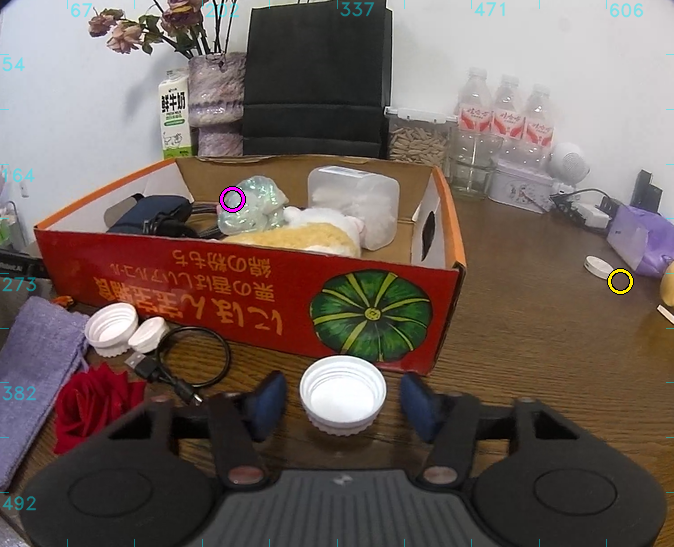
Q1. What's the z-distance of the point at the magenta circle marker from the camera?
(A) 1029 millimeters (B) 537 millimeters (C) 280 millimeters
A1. C

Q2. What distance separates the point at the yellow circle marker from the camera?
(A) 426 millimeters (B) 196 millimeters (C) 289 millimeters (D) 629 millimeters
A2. C

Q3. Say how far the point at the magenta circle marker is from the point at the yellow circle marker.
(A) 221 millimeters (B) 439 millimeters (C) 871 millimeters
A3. B

